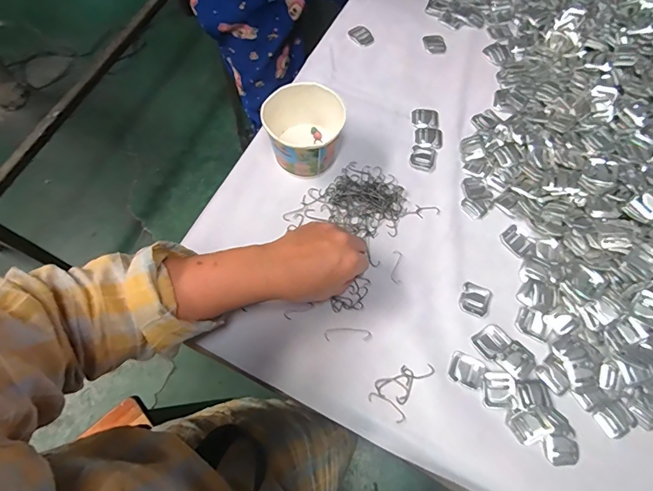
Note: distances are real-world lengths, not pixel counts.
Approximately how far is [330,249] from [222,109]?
1.147 m

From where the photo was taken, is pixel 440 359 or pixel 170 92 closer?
pixel 440 359

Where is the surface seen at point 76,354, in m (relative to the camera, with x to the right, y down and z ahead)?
(-0.190, 0.083, 0.310)

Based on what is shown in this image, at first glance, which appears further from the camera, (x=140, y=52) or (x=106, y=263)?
(x=140, y=52)

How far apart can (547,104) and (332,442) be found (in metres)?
0.557

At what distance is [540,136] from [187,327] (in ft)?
1.519

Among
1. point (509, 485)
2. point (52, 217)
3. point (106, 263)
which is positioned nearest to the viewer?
point (106, 263)

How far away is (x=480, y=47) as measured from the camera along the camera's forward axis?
59.1 cm

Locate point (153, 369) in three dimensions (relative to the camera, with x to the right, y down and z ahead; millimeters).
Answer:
(-501, 360, 1181)

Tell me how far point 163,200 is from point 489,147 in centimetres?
109.6

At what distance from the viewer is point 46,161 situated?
1462 mm

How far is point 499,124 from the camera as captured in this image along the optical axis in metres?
0.523

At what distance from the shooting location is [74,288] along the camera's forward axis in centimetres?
31.1

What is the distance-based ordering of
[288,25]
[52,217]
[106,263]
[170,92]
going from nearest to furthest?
[106,263] → [288,25] → [52,217] → [170,92]

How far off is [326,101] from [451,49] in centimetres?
23.3

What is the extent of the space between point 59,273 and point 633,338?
537 mm

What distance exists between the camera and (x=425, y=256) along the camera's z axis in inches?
18.41

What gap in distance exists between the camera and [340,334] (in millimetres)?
429

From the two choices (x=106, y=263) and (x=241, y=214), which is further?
(x=241, y=214)

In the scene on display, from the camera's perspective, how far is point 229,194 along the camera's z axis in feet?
1.632

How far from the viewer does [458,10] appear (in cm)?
61.2

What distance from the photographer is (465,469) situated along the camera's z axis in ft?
1.255

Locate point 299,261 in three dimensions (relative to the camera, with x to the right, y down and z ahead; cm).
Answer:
(-2.4, 1.4, 36.5)
